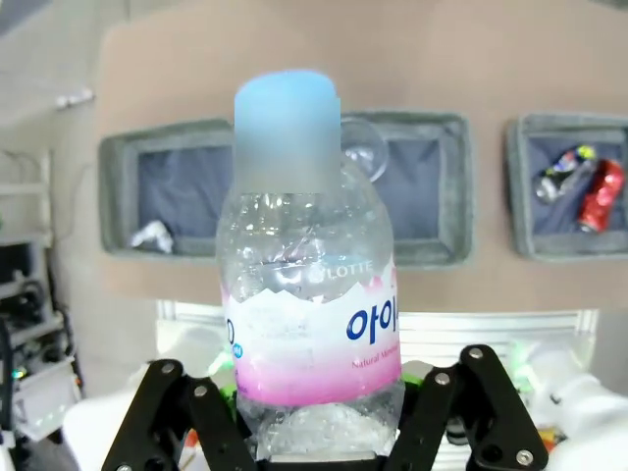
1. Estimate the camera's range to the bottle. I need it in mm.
100
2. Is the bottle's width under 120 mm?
yes
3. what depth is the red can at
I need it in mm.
434
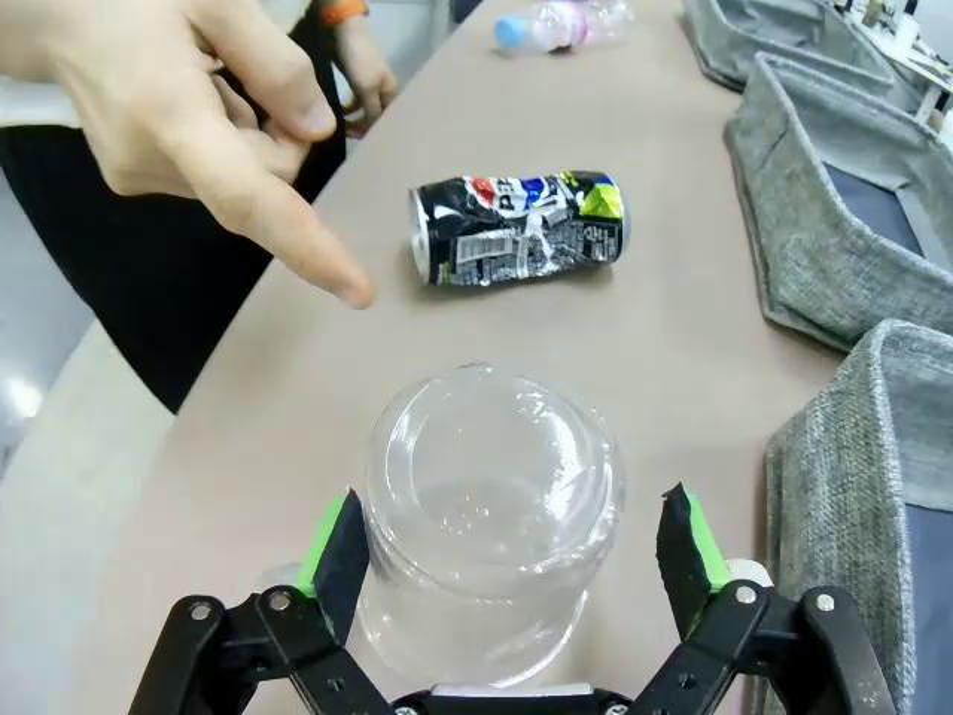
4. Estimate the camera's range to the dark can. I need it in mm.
260
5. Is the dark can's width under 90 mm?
yes
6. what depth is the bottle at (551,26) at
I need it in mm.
460
